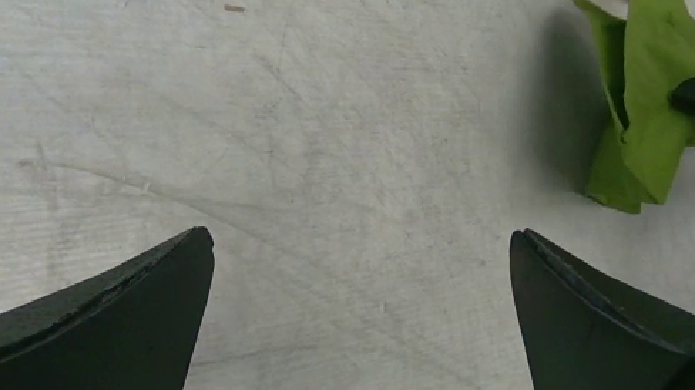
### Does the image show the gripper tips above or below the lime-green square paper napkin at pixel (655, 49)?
below

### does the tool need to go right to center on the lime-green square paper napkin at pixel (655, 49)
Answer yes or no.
yes

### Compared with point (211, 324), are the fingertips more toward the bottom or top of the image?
top

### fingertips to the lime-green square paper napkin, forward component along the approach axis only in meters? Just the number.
0.173

